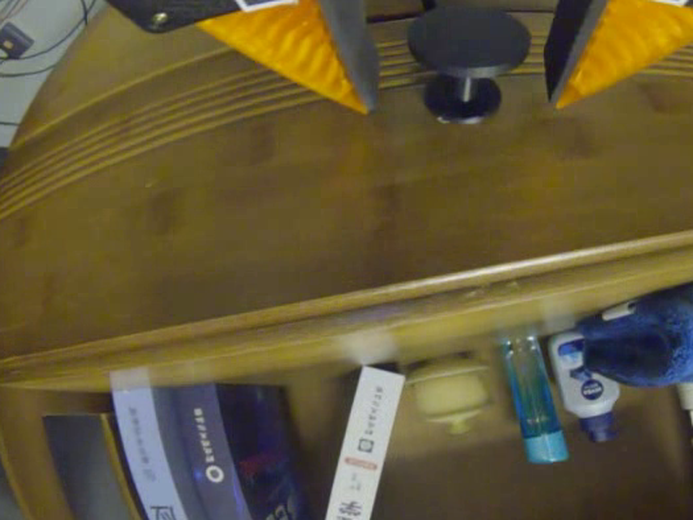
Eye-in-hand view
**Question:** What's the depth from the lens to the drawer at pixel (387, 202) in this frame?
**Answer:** Somewhere near 13.9 centimetres.

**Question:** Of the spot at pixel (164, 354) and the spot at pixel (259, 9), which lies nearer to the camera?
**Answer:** It looks like the spot at pixel (259, 9) is nearer.

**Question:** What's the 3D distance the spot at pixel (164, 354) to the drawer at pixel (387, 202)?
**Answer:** Around 10.4 centimetres, point to point.

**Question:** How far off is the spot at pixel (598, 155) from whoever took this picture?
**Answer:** Estimated at 12.9 centimetres.

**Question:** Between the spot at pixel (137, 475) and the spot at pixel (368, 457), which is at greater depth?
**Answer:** The spot at pixel (368, 457).

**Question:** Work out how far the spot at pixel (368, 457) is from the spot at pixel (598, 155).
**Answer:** approx 27.7 centimetres

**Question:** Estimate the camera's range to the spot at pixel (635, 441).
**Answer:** I'd say 38.1 centimetres.

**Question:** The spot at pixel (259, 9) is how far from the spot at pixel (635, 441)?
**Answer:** roughly 55.6 centimetres

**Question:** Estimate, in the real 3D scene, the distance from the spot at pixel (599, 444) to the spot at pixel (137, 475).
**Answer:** They're about 46.7 centimetres apart.

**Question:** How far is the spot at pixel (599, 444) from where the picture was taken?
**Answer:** 39.2 centimetres, roughly.

